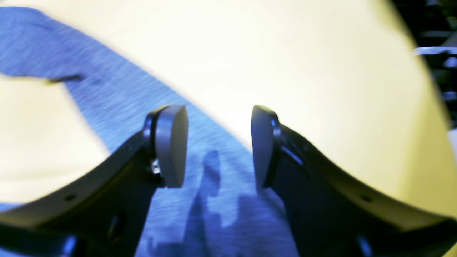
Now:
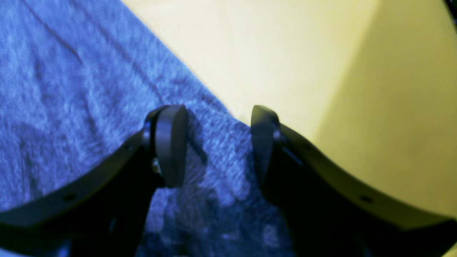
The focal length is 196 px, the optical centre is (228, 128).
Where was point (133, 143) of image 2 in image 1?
on the gripper
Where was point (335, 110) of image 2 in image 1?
hidden
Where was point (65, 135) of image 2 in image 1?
[205, 239]
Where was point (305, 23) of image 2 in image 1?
[361, 165]
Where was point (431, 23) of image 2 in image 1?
[436, 167]
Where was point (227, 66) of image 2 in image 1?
hidden
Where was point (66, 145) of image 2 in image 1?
[205, 246]
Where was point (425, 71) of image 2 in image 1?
[438, 199]
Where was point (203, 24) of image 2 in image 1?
hidden
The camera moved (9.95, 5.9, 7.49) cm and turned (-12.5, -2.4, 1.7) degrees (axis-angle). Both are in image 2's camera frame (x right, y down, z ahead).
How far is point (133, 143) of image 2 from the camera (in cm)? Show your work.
Same point in image 1: it moves with the camera, so can't triangulate
Estimated depth ≈ 8.3 cm
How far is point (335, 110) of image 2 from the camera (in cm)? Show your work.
Same point in image 1: hidden, so can't triangulate
Estimated depth ≈ 12.4 cm
